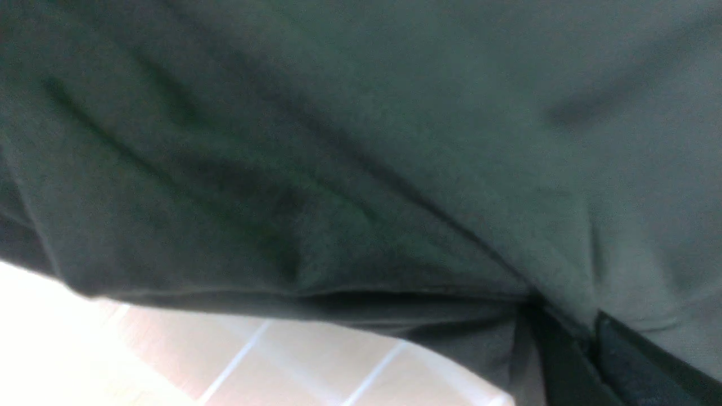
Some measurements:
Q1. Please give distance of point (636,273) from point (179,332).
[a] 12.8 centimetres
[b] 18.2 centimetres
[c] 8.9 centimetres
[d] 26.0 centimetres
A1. b

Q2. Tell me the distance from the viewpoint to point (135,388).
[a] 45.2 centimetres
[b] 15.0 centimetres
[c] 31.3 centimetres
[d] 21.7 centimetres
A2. d

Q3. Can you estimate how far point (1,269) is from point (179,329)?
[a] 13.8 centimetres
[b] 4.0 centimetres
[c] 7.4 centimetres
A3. c

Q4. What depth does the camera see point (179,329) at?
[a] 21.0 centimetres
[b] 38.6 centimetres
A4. a

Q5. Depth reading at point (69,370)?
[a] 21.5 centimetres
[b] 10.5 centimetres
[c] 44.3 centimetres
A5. a

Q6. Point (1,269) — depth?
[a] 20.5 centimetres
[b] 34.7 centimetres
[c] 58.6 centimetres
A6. a

